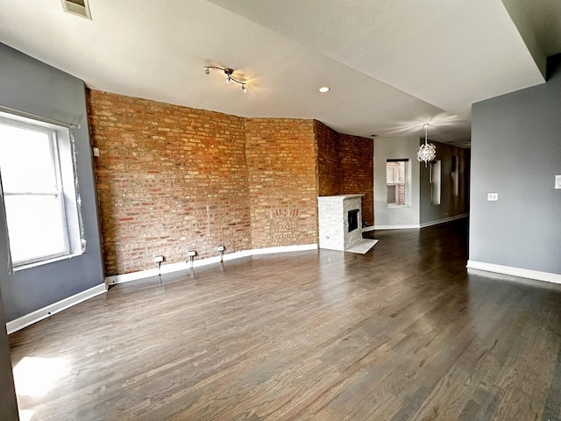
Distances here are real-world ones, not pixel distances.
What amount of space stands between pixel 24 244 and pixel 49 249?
0.91 feet

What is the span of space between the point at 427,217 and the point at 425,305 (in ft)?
21.2

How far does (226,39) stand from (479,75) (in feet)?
9.51

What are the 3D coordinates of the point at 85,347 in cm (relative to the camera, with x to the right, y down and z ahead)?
(-175, 123, 212)

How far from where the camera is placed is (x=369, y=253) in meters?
4.95

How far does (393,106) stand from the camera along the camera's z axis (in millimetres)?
4484

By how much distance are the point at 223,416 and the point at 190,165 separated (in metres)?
3.84

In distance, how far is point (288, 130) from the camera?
5254 millimetres

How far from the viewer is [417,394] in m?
1.48

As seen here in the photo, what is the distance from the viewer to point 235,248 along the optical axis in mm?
4984

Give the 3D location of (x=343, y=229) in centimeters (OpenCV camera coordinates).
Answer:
(140, 42, 525)

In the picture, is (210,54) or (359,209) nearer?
(210,54)

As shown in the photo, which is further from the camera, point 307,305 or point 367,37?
point 307,305

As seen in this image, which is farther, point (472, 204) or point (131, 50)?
point (472, 204)

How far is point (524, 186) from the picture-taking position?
129 inches

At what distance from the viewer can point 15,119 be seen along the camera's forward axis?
263 cm

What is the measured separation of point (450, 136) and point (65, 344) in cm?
961

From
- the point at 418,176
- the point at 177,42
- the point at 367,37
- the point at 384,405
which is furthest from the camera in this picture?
the point at 418,176

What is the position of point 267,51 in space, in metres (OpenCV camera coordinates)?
(-0.14, -1.77, 2.62)

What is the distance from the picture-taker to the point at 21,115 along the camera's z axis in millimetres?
2578

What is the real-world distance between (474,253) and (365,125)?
3.68 meters

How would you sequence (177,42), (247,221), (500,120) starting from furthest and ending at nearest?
(247,221)
(500,120)
(177,42)

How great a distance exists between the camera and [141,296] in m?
3.18
